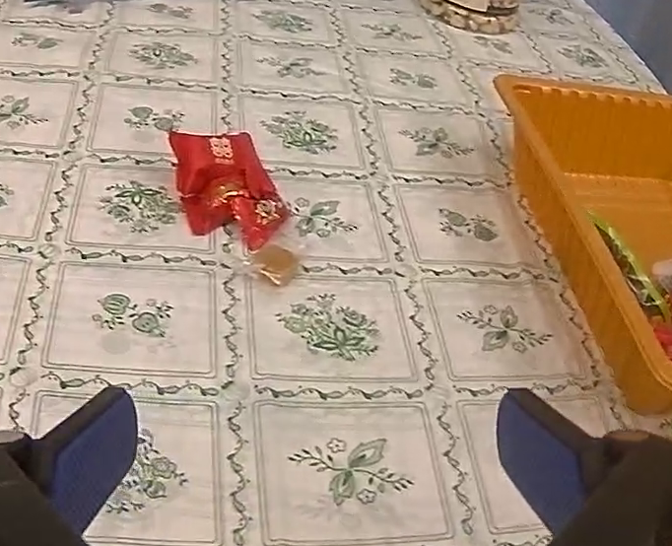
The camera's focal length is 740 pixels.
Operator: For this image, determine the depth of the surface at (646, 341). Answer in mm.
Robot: ~329 millimetres.
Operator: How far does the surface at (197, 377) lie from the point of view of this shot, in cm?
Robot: ~34.8 centimetres.
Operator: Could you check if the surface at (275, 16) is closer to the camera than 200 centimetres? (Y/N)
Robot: Y.
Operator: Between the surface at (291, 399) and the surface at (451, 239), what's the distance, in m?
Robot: ~0.164 metres.
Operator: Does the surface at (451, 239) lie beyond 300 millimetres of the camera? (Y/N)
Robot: Y.
